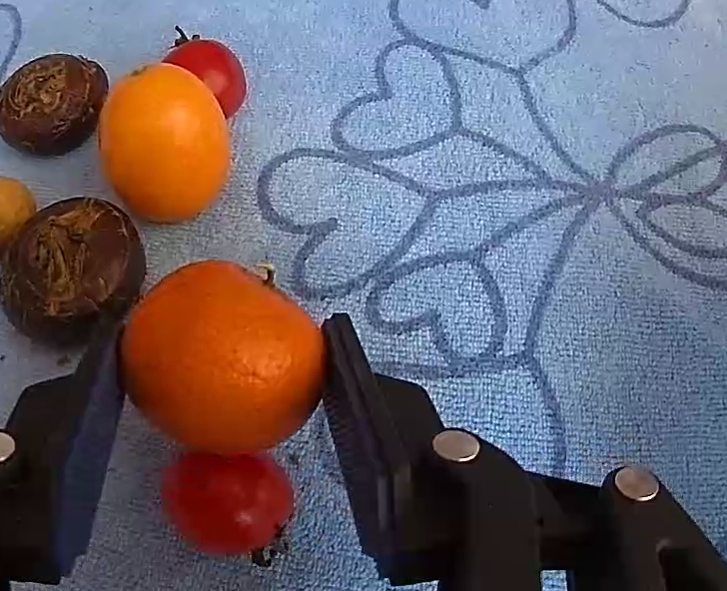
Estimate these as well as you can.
Operator: Check whether the distance from the camera to the tangerine at (223, 355) is below 70 mm.
Robot: nope
Operator: How far does the red cherry tomato at (228, 500) lie from the point of view of this shot? (in mm)
Robot: 116 mm
Operator: Estimate how far the spot at pixel (661, 138) lies from the red cherry tomato at (228, 500) in the physical scene. (in mm)
Robot: 175 mm
Operator: What's the camera depth reading for the spot at pixel (619, 337)? (in mm)
Robot: 158 mm
Operator: Tell me: the spot at pixel (670, 38) or the spot at pixel (465, 388), which is nearer the camera?
Robot: the spot at pixel (465, 388)
Operator: Estimate, in the real 3D scene, the distance from the spot at pixel (619, 337) to the tangerine at (223, 355). (in mm)
Robot: 109 mm
Operator: distance from camera to the spot at pixel (661, 138)? (in mm)
Robot: 191 mm
Operator: Not the pixel distance, the real one: how far is the spot at pixel (465, 388) from the spot at pixel (414, 12)? (in mm)
Robot: 144 mm
